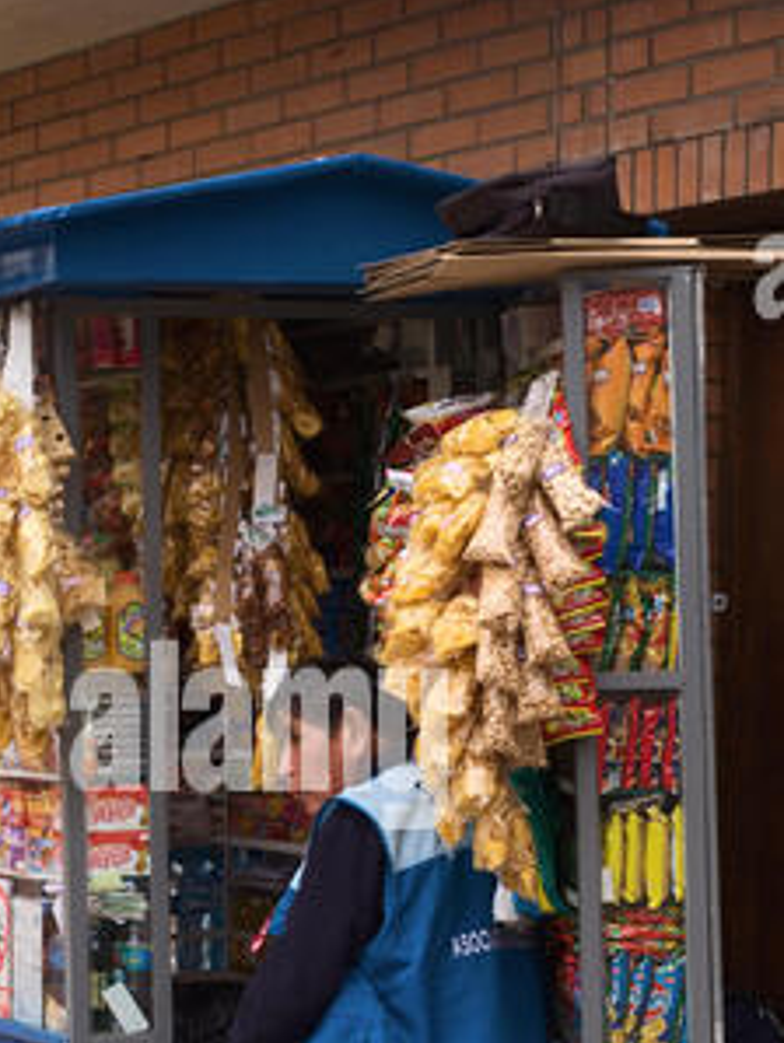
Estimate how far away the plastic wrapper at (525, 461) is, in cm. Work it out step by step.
Edge pixels: (536, 418), (509, 498)
Real size ≈ 16.1 cm
Apparent size = √((536 − 509)² + (498 − 418)²) = 84 px
Focal length ≈ 2910 px
Distance = focal length × real size ÷ apparent size = 2910 × 16.1 ÷ 84 = 557.8 cm
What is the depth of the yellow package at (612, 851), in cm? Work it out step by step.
Edge pixels: (614, 810), (611, 904)
Real size ≈ 18.1 cm
Apparent size = √((614 − 611)² + (904 − 810)²) = 94 px
Distance = focal length × real size ÷ apparent size = 2910 × 18.1 ÷ 94 = 560.3 cm
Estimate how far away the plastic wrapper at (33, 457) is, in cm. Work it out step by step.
Edge pixels: (23, 421), (48, 506)
Real size ≈ 18.8 cm
Apparent size = √((48 − 23)² + (506 − 421)²) = 89 px
Distance = focal length × real size ÷ apparent size = 2910 × 18.8 ÷ 89 = 614.7 cm
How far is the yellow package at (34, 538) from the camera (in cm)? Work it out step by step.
Edge pixels: (35, 508), (35, 578)
Real size ≈ 14.8 cm
Apparent size = 578 − 508 = 70 px
Distance = focal length × real size ÷ apparent size = 2910 × 14.8 ÷ 70 = 615.3 cm
